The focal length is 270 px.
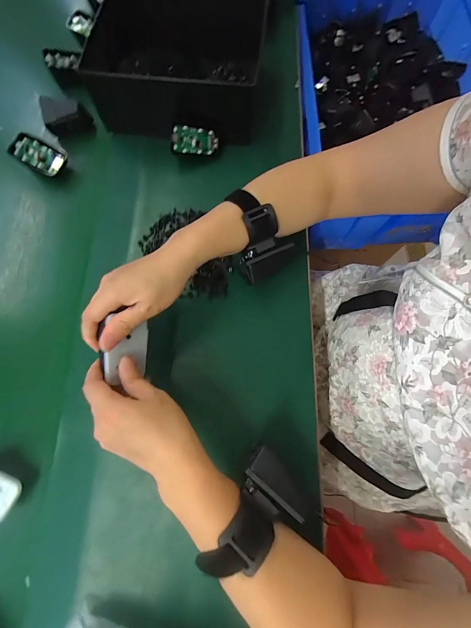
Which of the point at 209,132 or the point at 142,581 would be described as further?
the point at 209,132

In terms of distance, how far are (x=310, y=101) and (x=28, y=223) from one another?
505mm

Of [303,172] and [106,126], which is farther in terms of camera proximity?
[106,126]

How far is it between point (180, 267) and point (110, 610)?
34.1cm

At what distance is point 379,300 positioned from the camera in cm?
35.5

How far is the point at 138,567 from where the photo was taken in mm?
276

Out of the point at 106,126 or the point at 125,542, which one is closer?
the point at 125,542

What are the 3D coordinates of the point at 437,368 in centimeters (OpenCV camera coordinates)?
(16.6, 4.5, 22.4)

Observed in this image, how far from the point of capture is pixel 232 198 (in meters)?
0.30

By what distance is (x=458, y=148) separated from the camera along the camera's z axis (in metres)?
0.21

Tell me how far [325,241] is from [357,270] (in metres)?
0.09

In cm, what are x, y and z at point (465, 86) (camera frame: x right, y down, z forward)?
(48.4, -48.0, 57.5)

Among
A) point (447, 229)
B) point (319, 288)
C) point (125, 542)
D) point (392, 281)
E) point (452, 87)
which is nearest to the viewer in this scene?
point (447, 229)

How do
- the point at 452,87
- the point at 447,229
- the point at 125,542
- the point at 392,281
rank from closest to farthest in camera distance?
the point at 447,229
the point at 125,542
the point at 392,281
the point at 452,87

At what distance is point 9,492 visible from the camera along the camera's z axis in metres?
0.28

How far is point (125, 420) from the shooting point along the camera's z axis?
0.720 feet

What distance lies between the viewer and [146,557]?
276 mm

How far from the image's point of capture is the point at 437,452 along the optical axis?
0.679ft

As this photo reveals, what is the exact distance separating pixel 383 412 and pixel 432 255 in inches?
7.63

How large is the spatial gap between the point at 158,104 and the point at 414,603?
0.58m

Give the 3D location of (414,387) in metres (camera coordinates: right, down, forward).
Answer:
(0.154, 0.064, 0.236)

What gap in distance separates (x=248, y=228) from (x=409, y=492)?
15.00 inches

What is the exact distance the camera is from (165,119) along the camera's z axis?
40.3 centimetres
